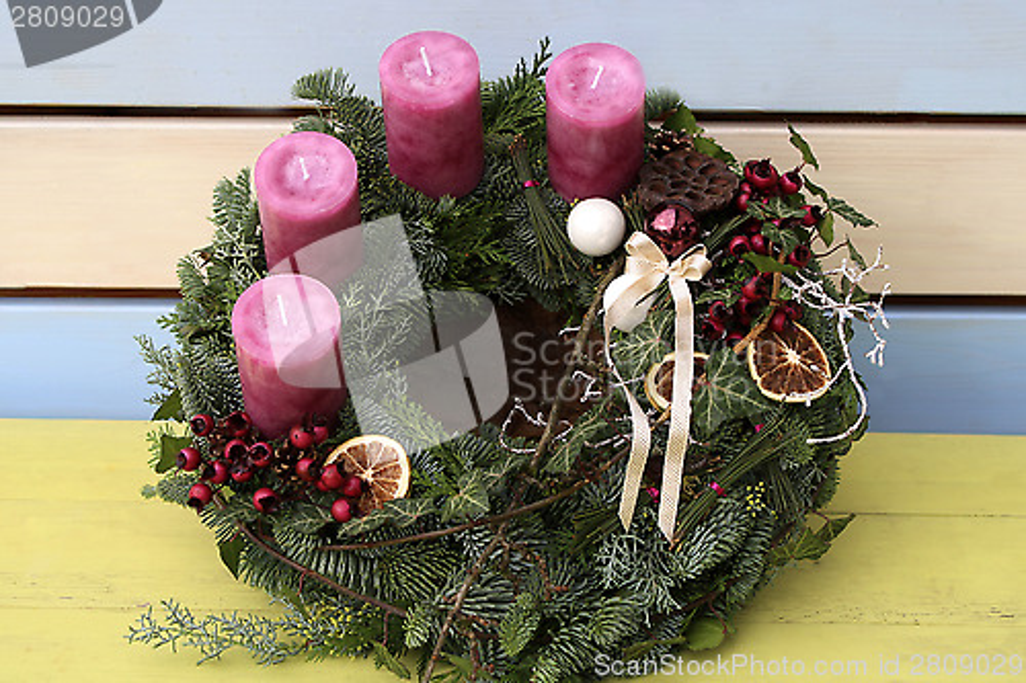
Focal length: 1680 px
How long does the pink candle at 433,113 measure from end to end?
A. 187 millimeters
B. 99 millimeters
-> B.
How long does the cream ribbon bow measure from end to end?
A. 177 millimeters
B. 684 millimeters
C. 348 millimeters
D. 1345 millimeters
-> A.
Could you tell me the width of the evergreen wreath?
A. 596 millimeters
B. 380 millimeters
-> B.
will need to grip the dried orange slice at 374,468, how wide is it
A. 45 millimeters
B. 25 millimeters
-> A.
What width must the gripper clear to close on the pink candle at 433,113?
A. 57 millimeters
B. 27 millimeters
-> A.
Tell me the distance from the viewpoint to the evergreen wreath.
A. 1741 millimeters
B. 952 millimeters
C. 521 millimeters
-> B.
